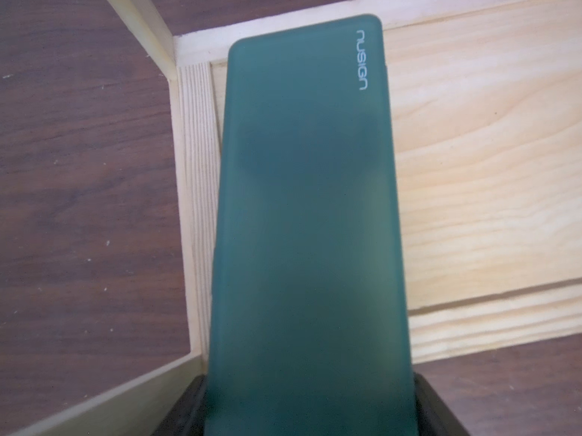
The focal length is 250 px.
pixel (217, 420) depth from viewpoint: 78 mm
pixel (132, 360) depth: 146 mm
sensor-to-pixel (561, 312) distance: 105 mm
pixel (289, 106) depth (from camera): 108 mm
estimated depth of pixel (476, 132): 126 mm
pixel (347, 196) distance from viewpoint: 93 mm
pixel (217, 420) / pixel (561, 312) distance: 155 mm
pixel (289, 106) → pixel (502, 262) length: 121 mm
